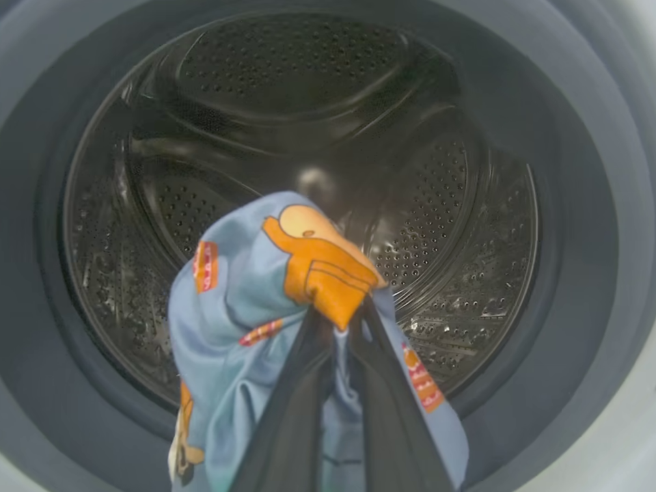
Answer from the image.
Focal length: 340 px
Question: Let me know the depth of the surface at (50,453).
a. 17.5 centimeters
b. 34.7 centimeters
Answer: a

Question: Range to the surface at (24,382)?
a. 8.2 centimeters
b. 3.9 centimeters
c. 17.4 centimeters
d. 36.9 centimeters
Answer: c

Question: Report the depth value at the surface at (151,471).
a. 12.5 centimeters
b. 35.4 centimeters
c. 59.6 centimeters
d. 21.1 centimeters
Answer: d

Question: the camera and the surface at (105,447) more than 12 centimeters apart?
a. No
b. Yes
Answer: b

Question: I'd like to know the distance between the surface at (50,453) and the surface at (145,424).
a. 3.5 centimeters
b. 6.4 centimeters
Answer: b

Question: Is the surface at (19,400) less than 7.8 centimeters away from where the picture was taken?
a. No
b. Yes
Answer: a

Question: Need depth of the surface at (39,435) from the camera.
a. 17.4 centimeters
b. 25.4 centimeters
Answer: a

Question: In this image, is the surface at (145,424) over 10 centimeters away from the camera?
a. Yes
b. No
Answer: a

